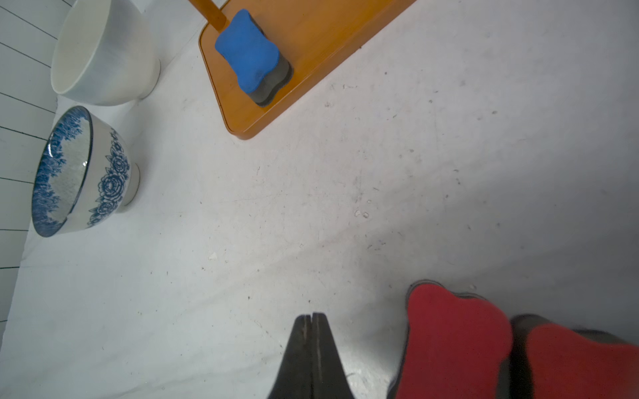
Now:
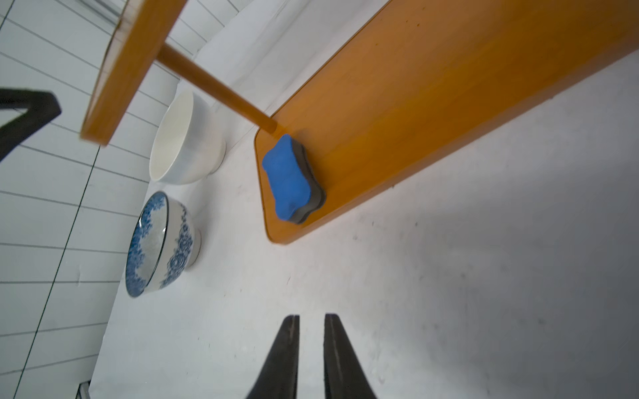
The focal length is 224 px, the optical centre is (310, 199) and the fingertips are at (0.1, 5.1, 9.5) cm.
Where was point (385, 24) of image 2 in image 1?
out of view
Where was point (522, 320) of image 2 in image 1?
[482, 117]
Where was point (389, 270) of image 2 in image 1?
[364, 121]
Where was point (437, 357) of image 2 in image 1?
[414, 174]
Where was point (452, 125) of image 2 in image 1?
out of view
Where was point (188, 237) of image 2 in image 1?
[124, 159]
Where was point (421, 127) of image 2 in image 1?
out of view
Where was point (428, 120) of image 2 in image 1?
out of view
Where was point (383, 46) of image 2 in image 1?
out of view
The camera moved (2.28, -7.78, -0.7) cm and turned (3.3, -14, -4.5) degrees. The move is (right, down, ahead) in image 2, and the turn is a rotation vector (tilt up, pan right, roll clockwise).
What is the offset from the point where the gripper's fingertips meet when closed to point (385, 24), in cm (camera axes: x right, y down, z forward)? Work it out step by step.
Match in image 1: out of view, so can't triangulate
Depth ≈ 18.6 cm
Right of the camera ≈ 6.2 cm
Down from the camera ≈ -13.7 cm
Offset = (right, down, depth) - fingertips = (6.2, -13.7, 18.6) - (0.1, 5.1, 9.5) = (6.1, -18.8, 9.1) cm
Between the fingers? no
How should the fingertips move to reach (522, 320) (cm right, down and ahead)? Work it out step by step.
Match in image 1: (482, 117)
Lens distortion: small
Without the rotation = (482, 117) rotated by (-3.3, 14, 4.5) degrees = (594, 131)
Disparity in y = 131 - 320 = -189 px
Pixels from centre = 131 - 199 = -68 px
Depth = (focal length · move down - pixels from centre · move ahead) / disparity = (224 · (-7.78) - (-68) · (-0.7)) / (-189) = (-1742.72 - 47.6) / (-189) = -1790.32 / (-189) = 9.5 cm
Right of the camera ≈ 9.0 cm
Down from the camera ≈ 4.8 cm
Offset = (right, down, depth) - fingertips = (9.0, 4.8, 9.5) - (0.1, 5.1, 9.5) = (8.9, -0.3, 0.0) cm
Between the fingers? no
